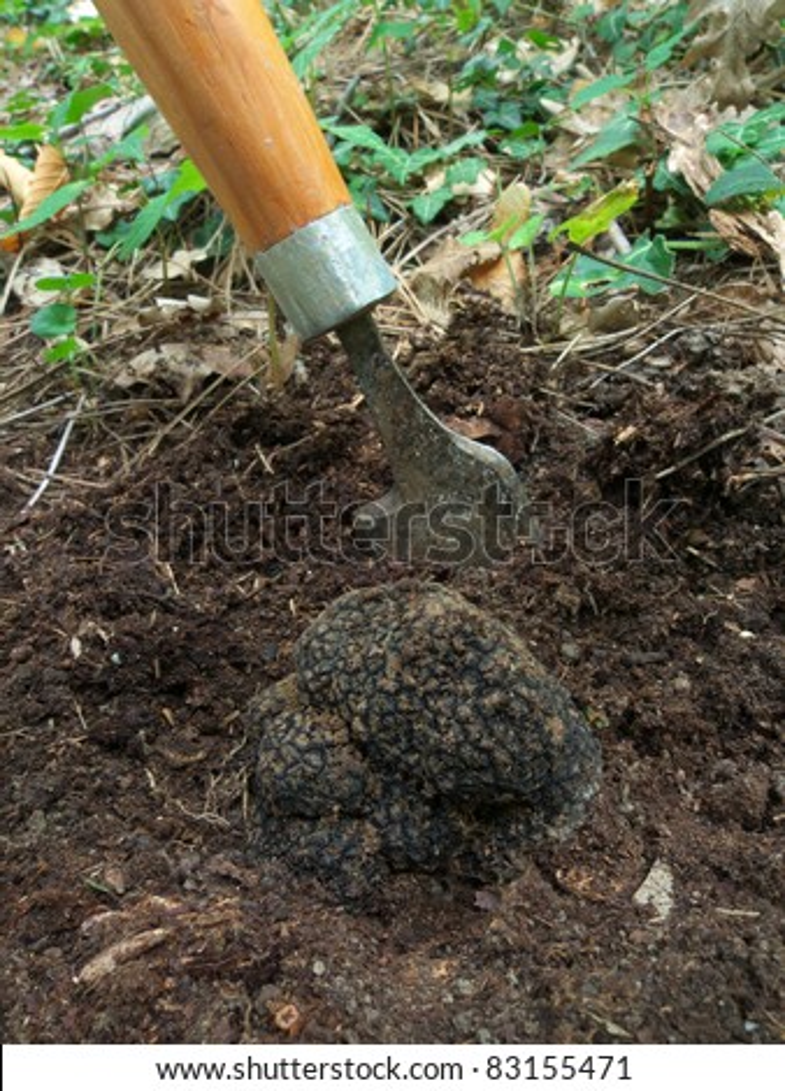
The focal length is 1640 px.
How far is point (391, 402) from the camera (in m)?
0.414
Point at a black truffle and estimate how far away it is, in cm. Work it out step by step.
Position in the image: (416, 746)
Edges: (258, 750), (593, 741)
Size in the image = sqrt((593 - 258)^2 + (750 - 741)^2) = 335 px
True size ≈ 7.4 cm
Depth = focal length * true size / size in the image = 1640 * 7.4 / 335 = 36.2 cm
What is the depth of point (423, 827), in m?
0.360
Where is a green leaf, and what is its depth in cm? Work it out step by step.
Position in the image: (616, 279)
Edges: (551, 288), (674, 258)
Size in the image = sqrt((674 - 551)^2 + (288 - 258)^2) = 127 px
True size ≈ 3.8 cm
Depth = focal length * true size / size in the image = 1640 * 3.8 / 127 = 49.1 cm
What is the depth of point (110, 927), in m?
0.346
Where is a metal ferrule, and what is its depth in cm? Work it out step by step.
Position in the image: (326, 272)
Edges: (277, 300), (375, 247)
Size in the image = sqrt((375 - 277)^2 + (300 - 247)^2) = 111 px
True size ≈ 2.6 cm
Depth = focal length * true size / size in the image = 1640 * 2.6 / 111 = 38.4 cm
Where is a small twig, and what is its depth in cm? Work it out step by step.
Position in the image: (56, 456)
Edges: (29, 509), (82, 395)
Size in the image = sqrt((82 - 29)^2 + (509 - 395)^2) = 126 px
True size ≈ 3.7 cm
Depth = focal length * true size / size in the image = 1640 * 3.7 / 126 = 48.2 cm
